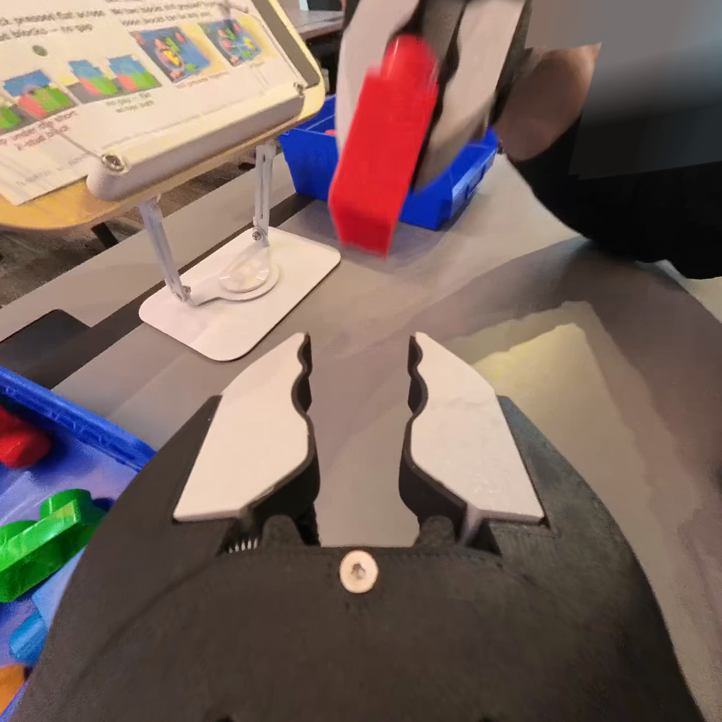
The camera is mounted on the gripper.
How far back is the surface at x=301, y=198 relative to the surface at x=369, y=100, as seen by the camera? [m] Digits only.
0.401
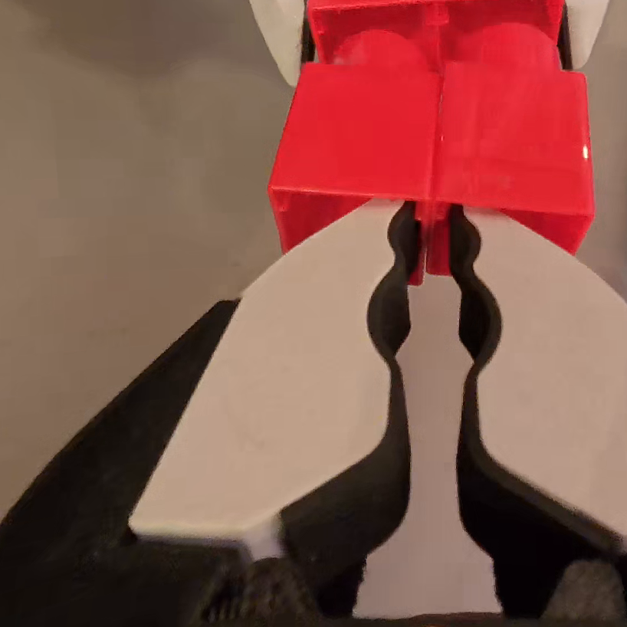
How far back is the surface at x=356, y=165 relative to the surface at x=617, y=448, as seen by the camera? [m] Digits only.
0.049
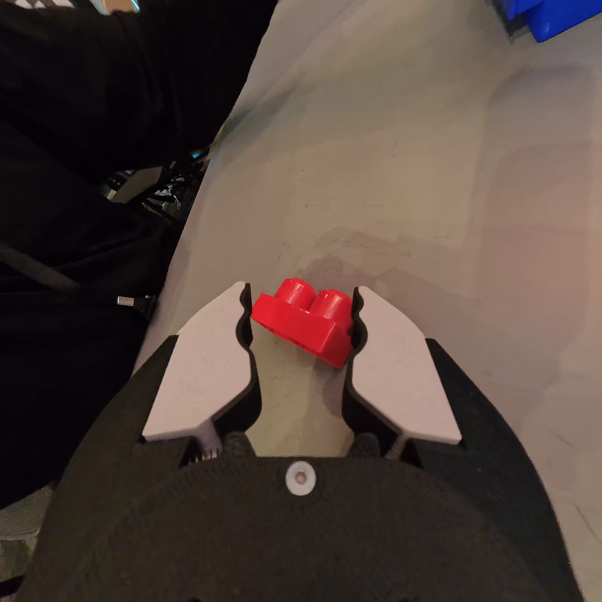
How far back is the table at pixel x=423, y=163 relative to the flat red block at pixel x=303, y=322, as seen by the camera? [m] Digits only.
0.036
